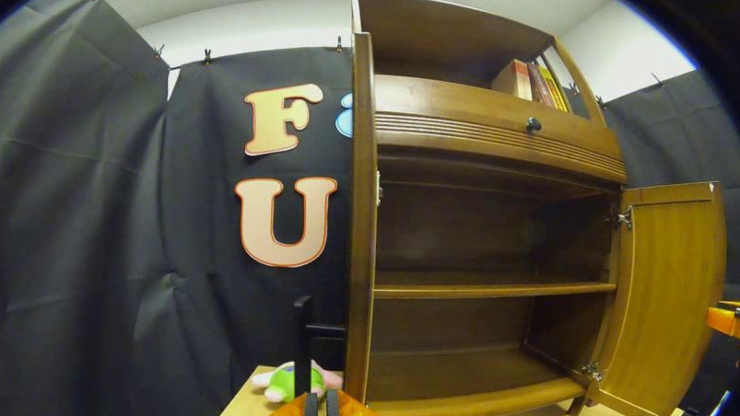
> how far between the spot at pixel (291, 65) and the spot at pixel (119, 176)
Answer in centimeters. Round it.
78cm
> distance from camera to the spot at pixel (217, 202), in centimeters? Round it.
89cm
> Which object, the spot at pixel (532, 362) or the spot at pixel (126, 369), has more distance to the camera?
the spot at pixel (532, 362)
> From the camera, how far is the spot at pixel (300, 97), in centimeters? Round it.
98cm
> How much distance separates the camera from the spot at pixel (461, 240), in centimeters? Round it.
76cm
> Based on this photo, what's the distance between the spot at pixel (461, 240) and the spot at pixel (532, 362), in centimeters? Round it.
44cm
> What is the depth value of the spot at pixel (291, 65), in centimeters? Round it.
102cm
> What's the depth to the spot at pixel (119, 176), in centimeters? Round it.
58cm
